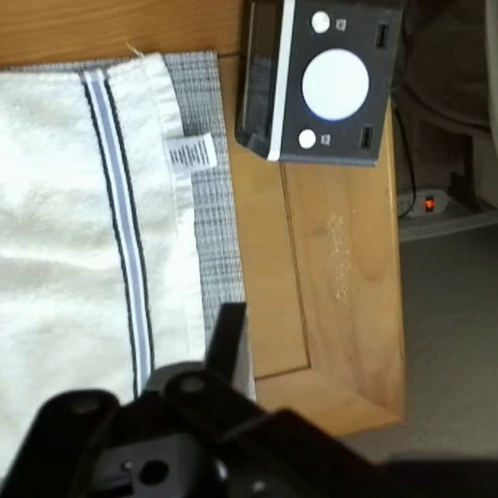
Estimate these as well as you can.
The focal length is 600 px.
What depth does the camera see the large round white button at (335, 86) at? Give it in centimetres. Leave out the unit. 34.2
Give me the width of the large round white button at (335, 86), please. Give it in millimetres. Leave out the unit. 39
